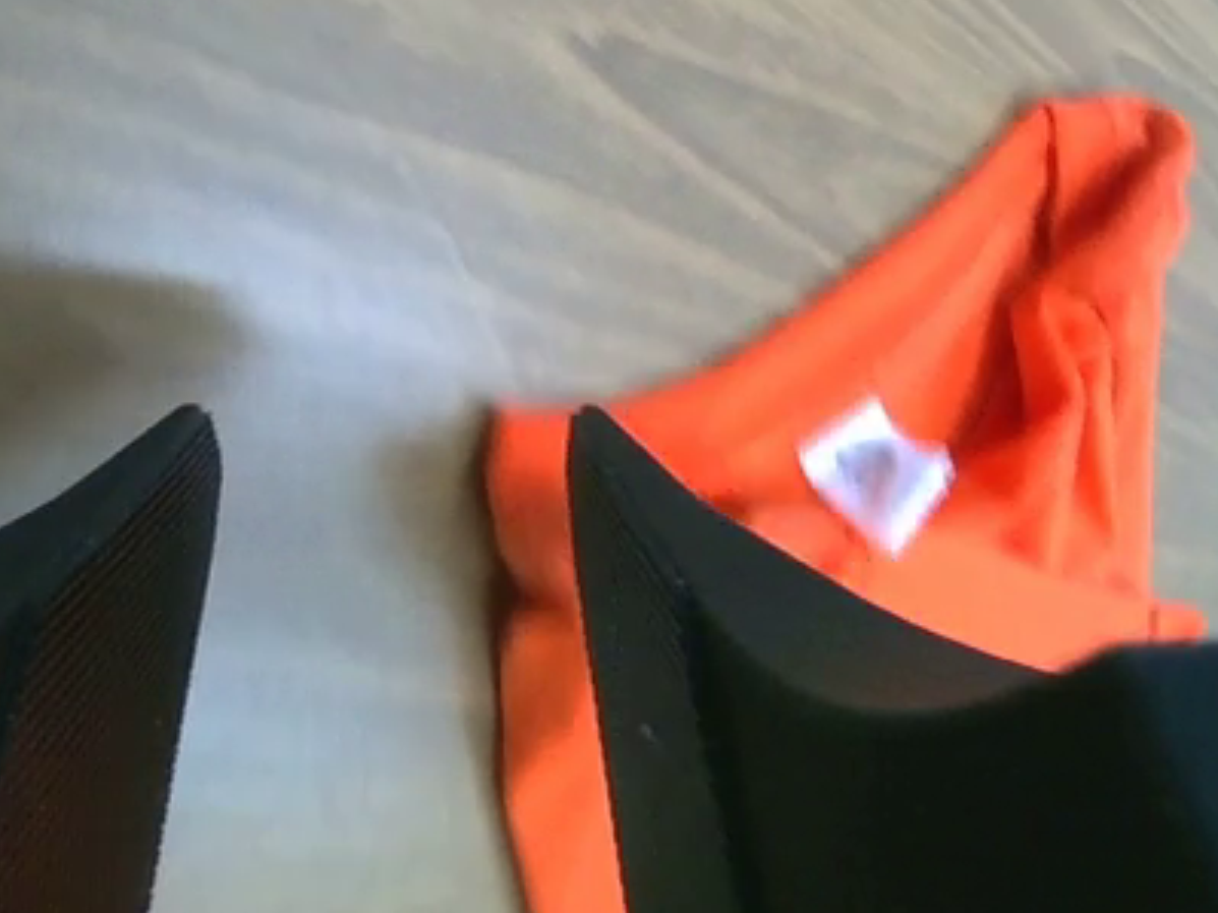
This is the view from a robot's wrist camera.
Could you tell me the width of the white label?
Answer:
0.03 meters
Please determine how far apart the fabric located at 999,328 and the white label located at 886,480 are.
Answer:
0.06 meters
